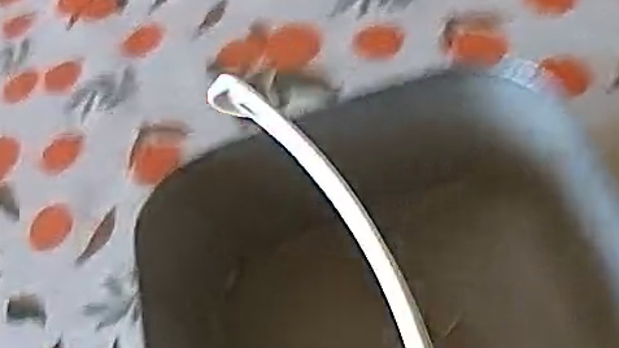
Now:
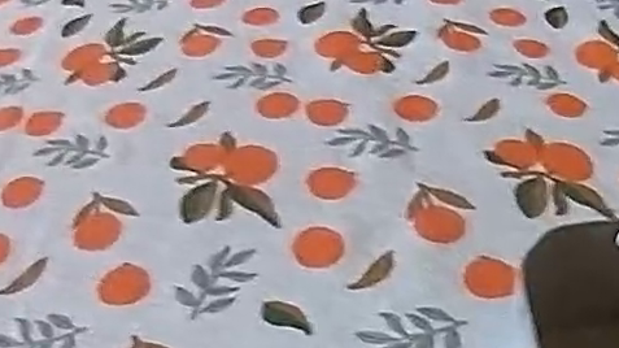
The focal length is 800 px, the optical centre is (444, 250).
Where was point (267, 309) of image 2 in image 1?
[12, 307]
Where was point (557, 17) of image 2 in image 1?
out of view
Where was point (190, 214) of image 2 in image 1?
out of view
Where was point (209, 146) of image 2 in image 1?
out of view
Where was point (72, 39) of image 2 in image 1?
out of view
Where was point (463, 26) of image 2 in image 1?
out of view
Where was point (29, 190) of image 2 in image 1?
out of view
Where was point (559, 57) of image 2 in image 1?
out of view
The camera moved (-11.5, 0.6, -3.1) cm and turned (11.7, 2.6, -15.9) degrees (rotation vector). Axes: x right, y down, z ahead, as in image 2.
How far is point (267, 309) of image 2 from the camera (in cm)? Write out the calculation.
Match in image 1: (12, 307)
Lens distortion: too large to triangulate
Depth ≈ 28.2 cm
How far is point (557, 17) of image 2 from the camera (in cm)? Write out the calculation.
Match in image 1: out of view, so can't triangulate
Depth ≈ 44.4 cm
